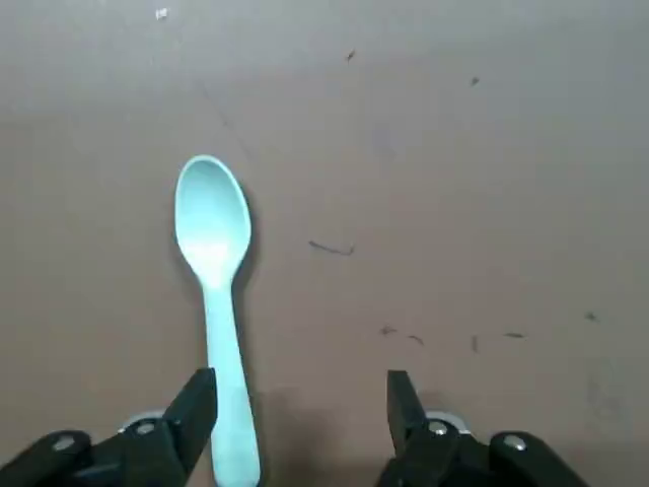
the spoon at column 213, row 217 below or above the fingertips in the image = above
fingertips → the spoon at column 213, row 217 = 0.081 metres
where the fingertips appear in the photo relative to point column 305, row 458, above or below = above
